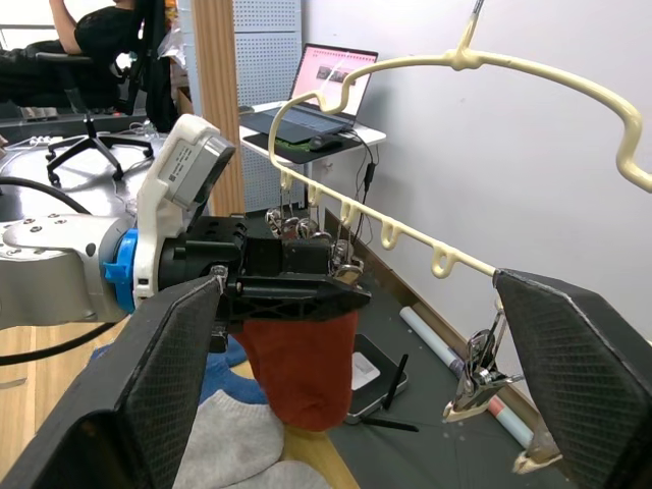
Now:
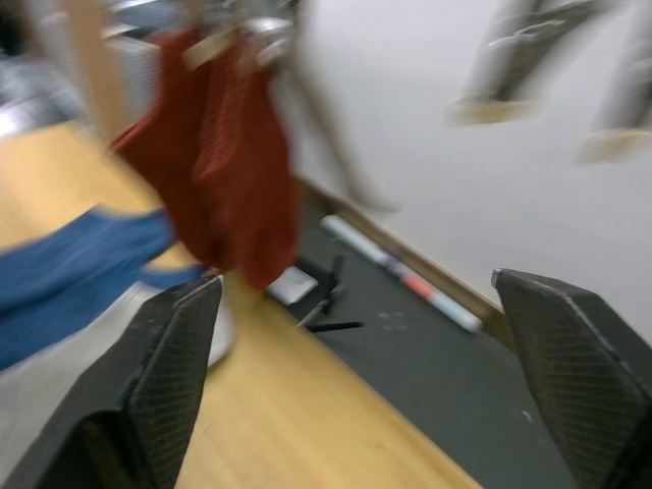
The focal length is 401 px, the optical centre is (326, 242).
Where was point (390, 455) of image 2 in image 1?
out of view
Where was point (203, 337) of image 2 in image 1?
on the gripper
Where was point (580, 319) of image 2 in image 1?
on the gripper
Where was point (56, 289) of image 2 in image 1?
hidden
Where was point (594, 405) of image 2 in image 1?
on the gripper
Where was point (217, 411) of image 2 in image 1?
out of view
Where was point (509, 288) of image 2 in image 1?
on the gripper
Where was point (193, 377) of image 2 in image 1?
on the gripper
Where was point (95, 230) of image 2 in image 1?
hidden
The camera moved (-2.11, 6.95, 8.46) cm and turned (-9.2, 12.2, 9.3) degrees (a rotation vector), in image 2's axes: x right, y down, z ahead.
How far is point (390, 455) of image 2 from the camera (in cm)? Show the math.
Same point in image 1: out of view, so can't triangulate
Depth by eye ≈ 24.2 cm
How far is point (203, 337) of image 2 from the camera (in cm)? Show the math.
Same point in image 1: it moves with the camera, so can't triangulate
Depth by eye ≈ 9.0 cm
